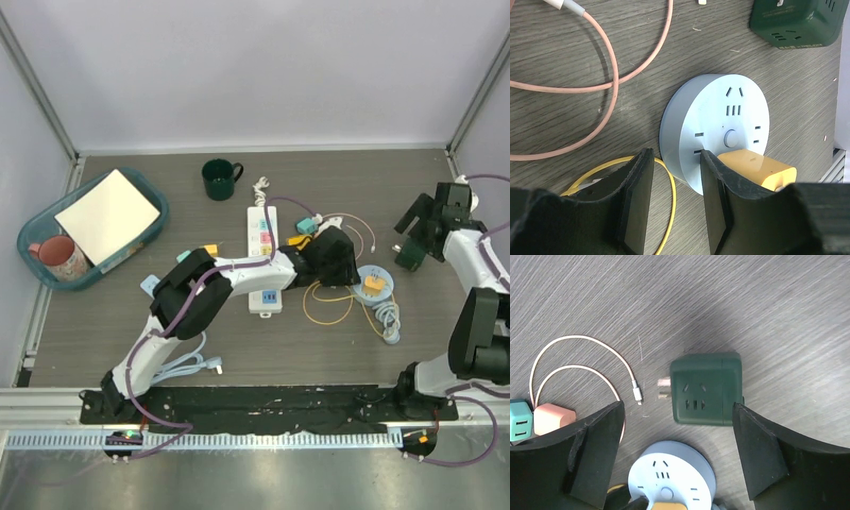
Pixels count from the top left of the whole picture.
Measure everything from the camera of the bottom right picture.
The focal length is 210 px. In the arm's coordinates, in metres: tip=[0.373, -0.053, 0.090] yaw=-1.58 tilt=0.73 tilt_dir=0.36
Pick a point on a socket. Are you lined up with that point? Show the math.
Socket: at (670, 475)
Spot straight below the gripper: (685, 399)
Offset right in the image: about -0.024 m
Offset up in the image: about -0.096 m
Image right, in the arm's axes = (cos(yaw), sin(yaw)) = (cos(-1.58), sin(-1.58)) = (-0.009, -1.000)
Image up, in the arm's axes = (-sin(yaw), cos(yaw)) = (1.000, -0.009)
Move = offset right * image right + offset up * image up = -0.024 * (-0.009, -1.000) + (-0.096) * (1.000, -0.009) = (-0.096, 0.025) m
New position = tip + move = (0.373, -0.053) + (-0.096, 0.025) = (0.277, -0.028) m
Length of the move = sqrt((-0.096)^2 + 0.025^2) = 0.099 m
Lined up (within 0.02 m)? 0.099 >= 0.02, so no
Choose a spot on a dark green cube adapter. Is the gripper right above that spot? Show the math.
Dark green cube adapter: at (707, 388)
Spot straight below the gripper: (685, 399)
Offset right in the image: about 0.017 m
Offset up in the image: about 0.010 m
Image right, in the arm's axes = (cos(yaw), sin(yaw)) = (cos(-1.58), sin(-1.58)) = (-0.009, -1.000)
Image up, in the arm's axes = (-sin(yaw), cos(yaw)) = (1.000, -0.009)
Move = offset right * image right + offset up * image up = 0.017 * (-0.009, -1.000) + 0.010 * (1.000, -0.009) = (0.010, -0.017) m
New position = tip + move = (0.373, -0.053) + (0.010, -0.017) = (0.383, -0.070) m
Length of the move = sqrt(0.010^2 + (-0.017)^2) = 0.01972 m
Lined up (within 0.02 m)? 0.01972 < 0.02, so yes
